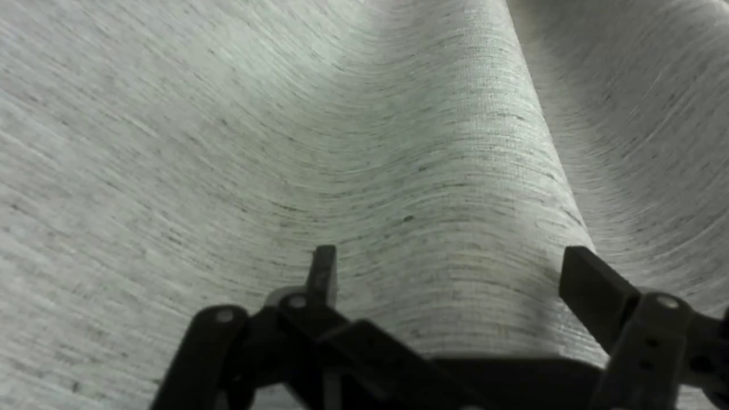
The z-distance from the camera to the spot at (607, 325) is 5.1 inches.
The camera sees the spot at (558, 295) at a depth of 6.3 inches.
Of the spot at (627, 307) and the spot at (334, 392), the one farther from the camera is the spot at (627, 307).
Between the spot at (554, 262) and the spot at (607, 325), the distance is 1.7 inches.
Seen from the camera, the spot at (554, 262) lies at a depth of 6.7 inches.
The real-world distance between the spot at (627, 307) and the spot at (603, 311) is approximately 0.4 inches.
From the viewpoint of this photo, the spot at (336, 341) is 3.6 inches away.
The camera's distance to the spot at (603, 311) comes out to 5.2 inches.
